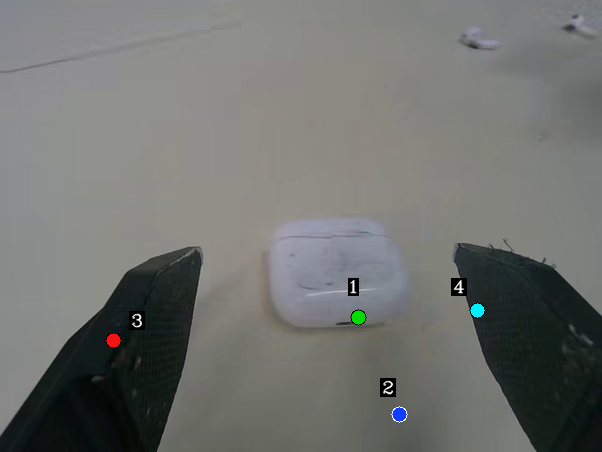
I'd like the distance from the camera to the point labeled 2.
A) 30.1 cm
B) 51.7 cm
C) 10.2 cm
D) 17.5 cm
C) 10.2 cm
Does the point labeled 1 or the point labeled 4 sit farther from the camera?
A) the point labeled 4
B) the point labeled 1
B) the point labeled 1
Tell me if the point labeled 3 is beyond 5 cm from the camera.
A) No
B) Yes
B) Yes
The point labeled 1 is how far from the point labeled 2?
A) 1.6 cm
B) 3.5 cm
B) 3.5 cm
